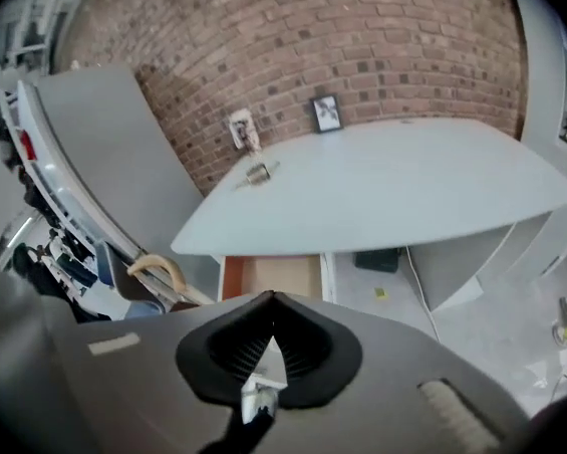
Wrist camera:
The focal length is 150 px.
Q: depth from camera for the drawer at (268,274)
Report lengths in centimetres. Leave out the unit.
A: 45.5
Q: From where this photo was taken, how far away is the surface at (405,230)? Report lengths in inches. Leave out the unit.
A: 6.6
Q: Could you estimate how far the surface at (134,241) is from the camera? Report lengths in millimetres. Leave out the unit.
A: 444
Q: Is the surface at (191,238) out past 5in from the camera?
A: Yes
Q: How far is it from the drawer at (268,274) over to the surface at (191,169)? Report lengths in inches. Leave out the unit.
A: 31.3
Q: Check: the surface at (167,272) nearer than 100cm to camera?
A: Yes
